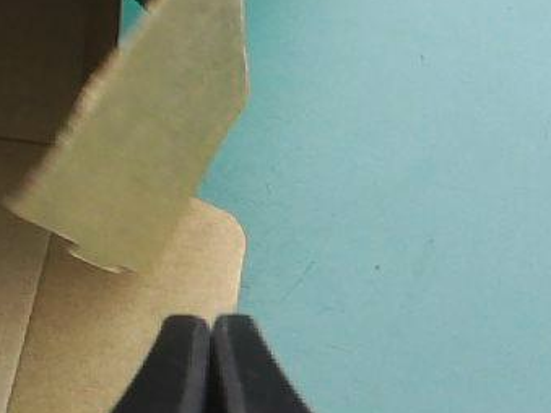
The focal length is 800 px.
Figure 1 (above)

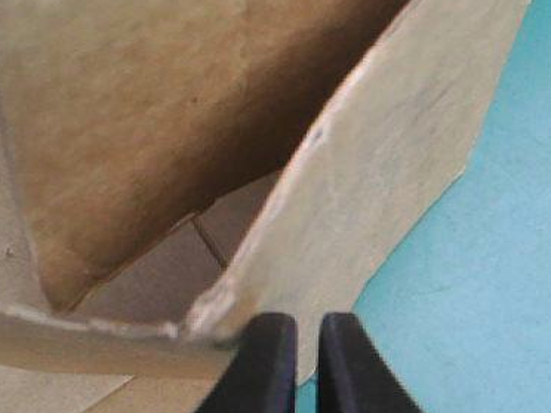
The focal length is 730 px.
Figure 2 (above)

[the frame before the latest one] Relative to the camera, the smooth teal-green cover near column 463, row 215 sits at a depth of 47.6cm.
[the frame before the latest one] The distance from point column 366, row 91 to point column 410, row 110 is 3.0cm.
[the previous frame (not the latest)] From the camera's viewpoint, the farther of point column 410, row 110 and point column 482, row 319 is point column 410, row 110.
